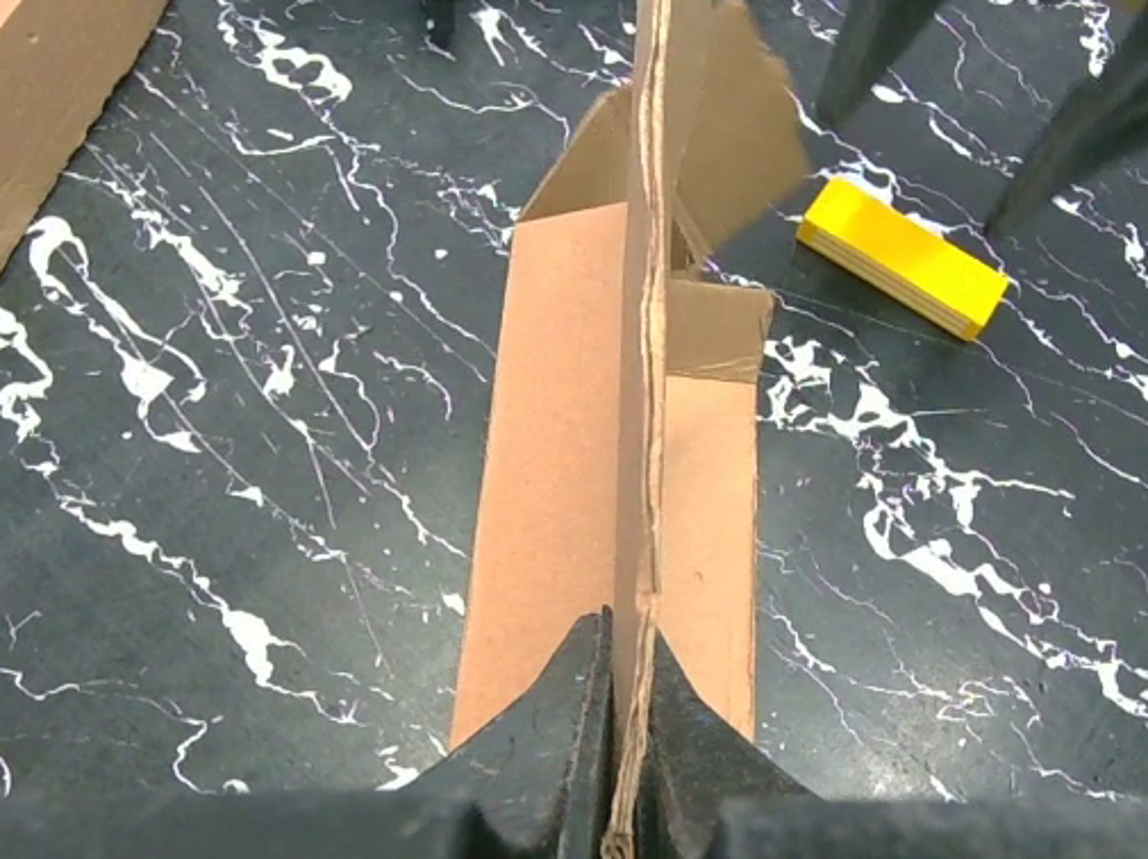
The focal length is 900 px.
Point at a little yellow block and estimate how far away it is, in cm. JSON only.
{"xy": [846, 226], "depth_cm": 37.2}
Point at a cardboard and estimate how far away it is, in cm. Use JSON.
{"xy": [23, 60], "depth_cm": 32.4}
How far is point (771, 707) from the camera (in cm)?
31.4
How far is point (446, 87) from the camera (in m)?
0.390
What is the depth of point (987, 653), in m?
0.330
